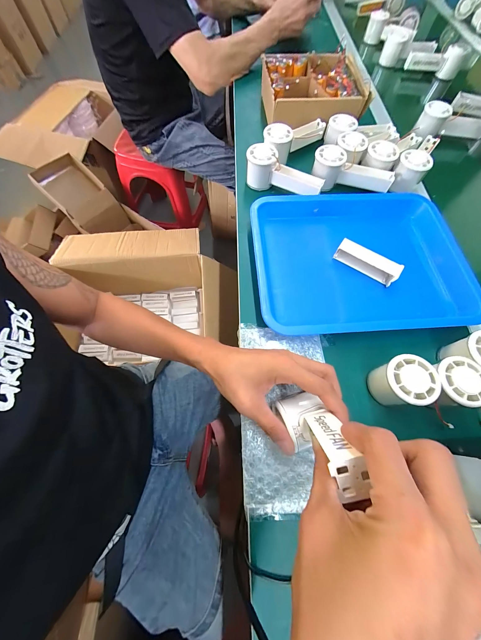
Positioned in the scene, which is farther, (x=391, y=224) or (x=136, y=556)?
(x=391, y=224)

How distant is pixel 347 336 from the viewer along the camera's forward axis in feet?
1.162

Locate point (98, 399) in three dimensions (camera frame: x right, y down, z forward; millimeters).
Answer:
(-195, 109, 324)

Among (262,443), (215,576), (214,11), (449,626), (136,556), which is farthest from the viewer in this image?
(214,11)

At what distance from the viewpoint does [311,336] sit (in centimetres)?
34.6

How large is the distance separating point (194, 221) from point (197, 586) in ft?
4.303

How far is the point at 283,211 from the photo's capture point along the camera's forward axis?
17.00 inches

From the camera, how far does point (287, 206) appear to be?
0.428m

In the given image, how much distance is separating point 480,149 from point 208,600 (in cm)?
123.7

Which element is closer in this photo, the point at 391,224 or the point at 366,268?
the point at 366,268

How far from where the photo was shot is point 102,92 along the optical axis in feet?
4.532

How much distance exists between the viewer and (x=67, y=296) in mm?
295

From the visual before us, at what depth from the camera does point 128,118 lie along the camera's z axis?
824 millimetres

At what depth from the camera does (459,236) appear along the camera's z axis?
33.61 inches

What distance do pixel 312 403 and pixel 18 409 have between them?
0.899 feet

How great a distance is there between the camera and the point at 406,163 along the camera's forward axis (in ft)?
1.459

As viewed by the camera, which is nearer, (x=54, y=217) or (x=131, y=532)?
(x=131, y=532)

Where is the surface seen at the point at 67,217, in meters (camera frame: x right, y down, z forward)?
(-0.803, -0.477, 1.096)

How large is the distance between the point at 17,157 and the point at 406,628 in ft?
6.097

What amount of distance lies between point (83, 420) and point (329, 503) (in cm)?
28.9

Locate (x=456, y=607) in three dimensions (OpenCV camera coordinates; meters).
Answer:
(0.082, 0.109, 0.090)

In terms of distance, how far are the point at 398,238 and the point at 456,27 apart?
123.6 cm

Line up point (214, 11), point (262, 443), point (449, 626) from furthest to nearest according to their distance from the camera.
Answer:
1. point (214, 11)
2. point (262, 443)
3. point (449, 626)
